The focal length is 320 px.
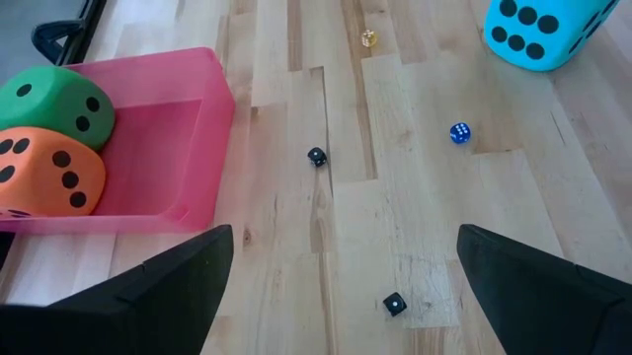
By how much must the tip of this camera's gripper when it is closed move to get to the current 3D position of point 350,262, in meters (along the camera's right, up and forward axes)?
(0.016, -0.051, 0.162)

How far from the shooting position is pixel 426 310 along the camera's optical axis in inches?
9.64

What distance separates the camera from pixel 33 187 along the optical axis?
0.283 metres

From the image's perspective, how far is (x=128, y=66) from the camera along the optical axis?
1.152 feet

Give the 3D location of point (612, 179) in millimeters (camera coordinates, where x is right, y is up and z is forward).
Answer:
(241, 1, 260)

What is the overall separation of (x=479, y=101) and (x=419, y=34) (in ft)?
0.375

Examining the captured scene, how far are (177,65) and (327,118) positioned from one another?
174 millimetres

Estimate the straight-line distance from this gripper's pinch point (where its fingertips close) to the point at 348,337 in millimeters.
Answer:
172

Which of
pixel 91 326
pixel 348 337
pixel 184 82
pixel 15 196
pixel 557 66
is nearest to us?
pixel 91 326

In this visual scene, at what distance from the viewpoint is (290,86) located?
37.2 centimetres

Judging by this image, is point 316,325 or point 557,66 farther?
point 557,66

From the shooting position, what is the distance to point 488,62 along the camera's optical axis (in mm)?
333

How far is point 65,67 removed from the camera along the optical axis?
35.6 cm

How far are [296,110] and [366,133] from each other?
0.084 metres

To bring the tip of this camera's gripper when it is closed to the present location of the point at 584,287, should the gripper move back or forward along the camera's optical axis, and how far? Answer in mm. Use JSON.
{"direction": "back", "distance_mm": 46}

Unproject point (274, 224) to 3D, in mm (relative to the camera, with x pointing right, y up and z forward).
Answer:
(-42, -41, 300)

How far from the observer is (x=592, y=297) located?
0.201 feet

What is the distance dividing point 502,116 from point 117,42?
1.737 ft

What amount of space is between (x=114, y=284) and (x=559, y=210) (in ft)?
1.003

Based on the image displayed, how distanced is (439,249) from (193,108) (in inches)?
12.35

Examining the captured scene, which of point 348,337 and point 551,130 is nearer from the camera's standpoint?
point 348,337

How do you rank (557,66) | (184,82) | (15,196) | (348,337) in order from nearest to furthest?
(348,337)
(15,196)
(557,66)
(184,82)

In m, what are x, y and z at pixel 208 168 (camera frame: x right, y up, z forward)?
(-0.106, 0.012, 0.309)

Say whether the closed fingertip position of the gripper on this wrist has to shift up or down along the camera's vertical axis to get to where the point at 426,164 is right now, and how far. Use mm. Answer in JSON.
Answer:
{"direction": "up", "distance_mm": 34}

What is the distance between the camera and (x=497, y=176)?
11.01 inches

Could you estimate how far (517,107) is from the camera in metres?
0.304
